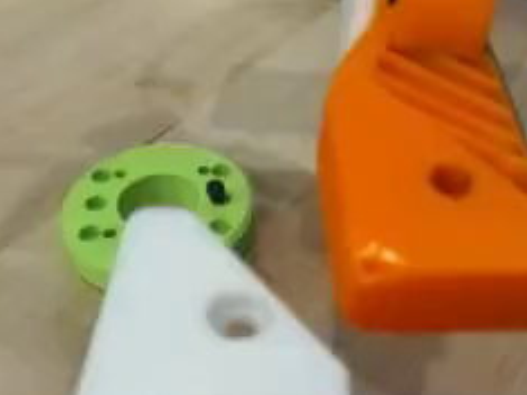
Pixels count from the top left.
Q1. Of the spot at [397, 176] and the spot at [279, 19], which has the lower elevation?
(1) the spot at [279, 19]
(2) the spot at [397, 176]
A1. (1) the spot at [279, 19]

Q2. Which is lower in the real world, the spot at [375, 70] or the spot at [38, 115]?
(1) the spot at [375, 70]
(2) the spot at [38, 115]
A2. (2) the spot at [38, 115]

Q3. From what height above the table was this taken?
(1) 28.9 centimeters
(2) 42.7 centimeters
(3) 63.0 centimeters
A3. (1) 28.9 centimeters

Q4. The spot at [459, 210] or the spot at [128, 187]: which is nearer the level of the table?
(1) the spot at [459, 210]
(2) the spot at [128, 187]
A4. (2) the spot at [128, 187]

